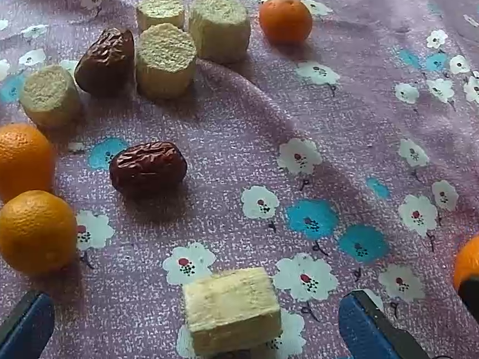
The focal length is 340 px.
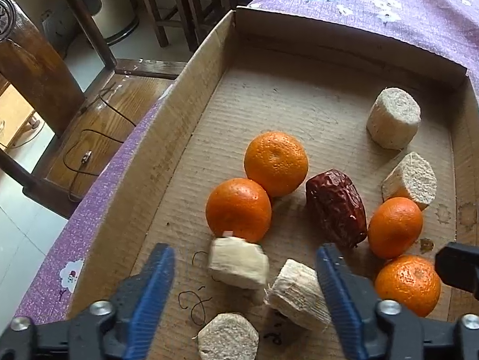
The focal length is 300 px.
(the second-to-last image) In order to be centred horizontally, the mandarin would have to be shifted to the right.
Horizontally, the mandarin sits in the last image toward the right.
